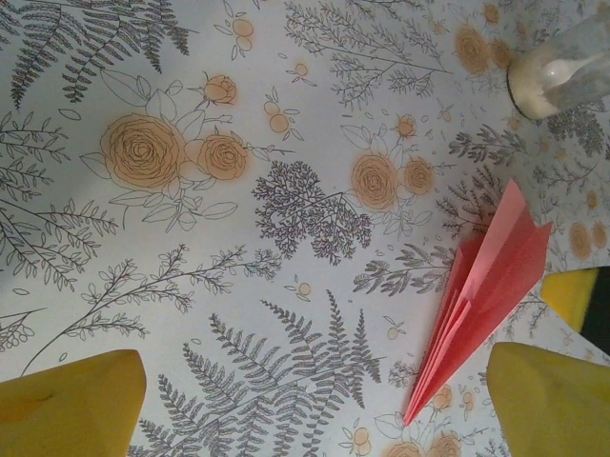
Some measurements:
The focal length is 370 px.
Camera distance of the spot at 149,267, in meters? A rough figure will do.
The camera is 0.19 m from the spot at 149,267.
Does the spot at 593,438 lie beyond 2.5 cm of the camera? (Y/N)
Y
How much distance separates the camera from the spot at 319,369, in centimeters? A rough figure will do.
Roughly 22 cm.
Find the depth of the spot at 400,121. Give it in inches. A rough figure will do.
11 in or so.
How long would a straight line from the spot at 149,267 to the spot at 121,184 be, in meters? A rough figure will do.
Best guess: 0.04 m.
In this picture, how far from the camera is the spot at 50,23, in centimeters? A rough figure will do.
It's roughly 18 cm from the lens.
